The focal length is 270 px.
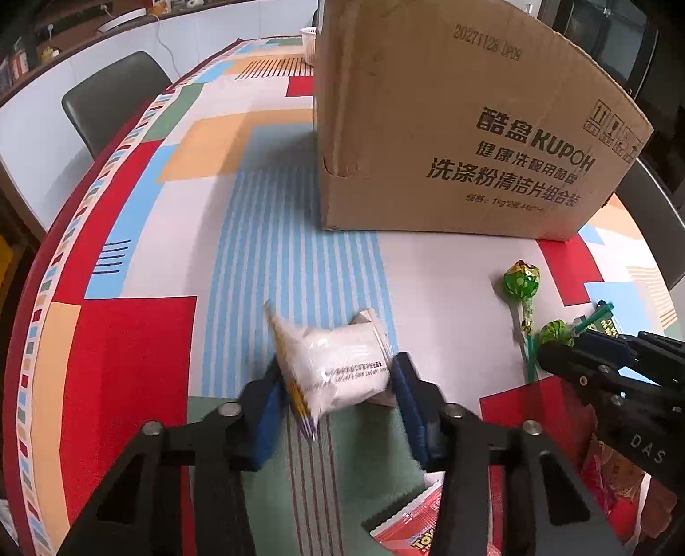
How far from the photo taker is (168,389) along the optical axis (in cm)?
10.7

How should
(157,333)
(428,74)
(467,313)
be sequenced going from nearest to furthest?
(428,74)
(157,333)
(467,313)

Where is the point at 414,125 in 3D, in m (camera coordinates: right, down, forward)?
(0.031, -0.067, 0.103)

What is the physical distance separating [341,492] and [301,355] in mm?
67

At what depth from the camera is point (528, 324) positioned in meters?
0.133

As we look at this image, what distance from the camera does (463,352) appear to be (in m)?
0.132

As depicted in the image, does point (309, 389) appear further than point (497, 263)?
No

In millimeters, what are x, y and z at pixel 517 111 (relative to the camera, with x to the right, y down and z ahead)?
(82, -79, 90)

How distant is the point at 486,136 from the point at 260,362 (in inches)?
6.06

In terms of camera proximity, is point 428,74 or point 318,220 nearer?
point 428,74

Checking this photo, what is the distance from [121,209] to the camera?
6.57 inches

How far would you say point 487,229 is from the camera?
17.0cm

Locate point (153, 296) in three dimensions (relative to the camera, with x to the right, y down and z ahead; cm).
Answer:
(-11.1, 1.0, 13.2)

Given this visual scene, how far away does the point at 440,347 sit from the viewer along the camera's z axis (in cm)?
13.3

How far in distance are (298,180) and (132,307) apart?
14.4 cm

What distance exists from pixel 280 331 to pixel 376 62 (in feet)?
0.357

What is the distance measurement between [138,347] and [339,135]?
14.8 centimetres

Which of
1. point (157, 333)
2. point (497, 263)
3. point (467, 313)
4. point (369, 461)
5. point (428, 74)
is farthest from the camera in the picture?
point (497, 263)

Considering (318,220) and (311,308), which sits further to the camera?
(318,220)

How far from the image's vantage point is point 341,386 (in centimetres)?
9.4

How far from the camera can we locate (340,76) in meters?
0.083

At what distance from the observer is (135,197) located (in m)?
0.175

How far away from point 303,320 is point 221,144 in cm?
19.3
